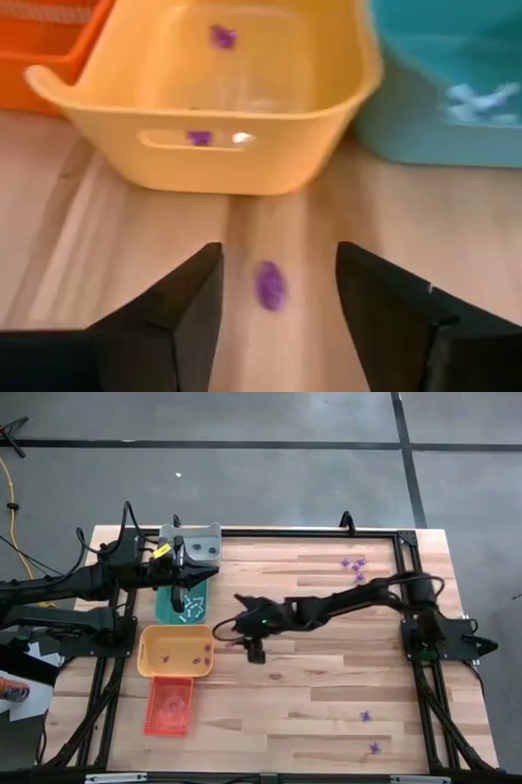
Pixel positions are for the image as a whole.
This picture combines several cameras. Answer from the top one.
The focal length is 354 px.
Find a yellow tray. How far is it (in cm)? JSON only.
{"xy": [222, 103], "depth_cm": 23.6}
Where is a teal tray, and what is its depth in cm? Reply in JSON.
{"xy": [485, 98], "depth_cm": 23.4}
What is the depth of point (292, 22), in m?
0.273
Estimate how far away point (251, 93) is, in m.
0.240
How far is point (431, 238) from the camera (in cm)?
19.0
